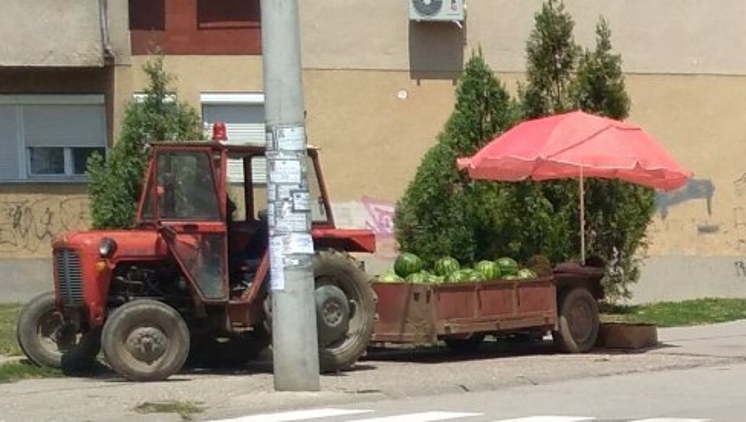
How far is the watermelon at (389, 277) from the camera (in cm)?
1709.4
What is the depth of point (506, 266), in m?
17.859
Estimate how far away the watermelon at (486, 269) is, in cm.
1750.0
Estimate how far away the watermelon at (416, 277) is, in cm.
1698.4
